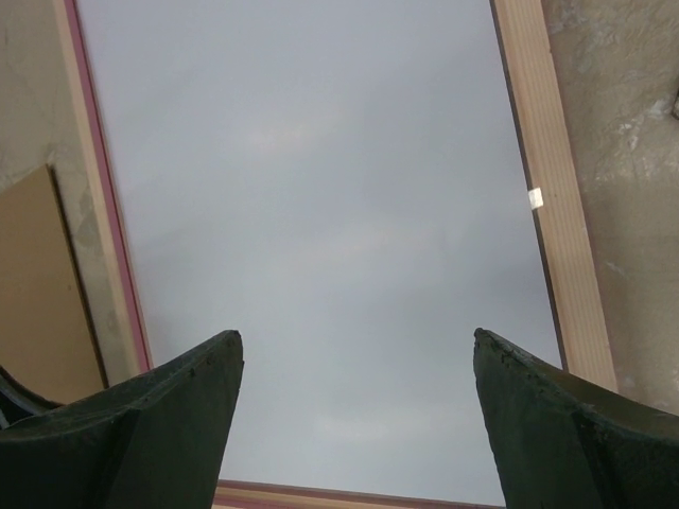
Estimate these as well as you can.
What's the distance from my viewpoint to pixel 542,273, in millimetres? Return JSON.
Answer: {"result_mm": 217}
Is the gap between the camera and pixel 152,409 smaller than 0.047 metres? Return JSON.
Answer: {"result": false}
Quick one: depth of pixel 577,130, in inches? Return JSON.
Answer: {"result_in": 8.0}
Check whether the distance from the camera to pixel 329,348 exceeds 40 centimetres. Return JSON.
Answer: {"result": false}
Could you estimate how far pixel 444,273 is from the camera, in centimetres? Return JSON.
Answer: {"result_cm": 24.3}
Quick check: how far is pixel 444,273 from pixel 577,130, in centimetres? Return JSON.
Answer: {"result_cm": 9.3}
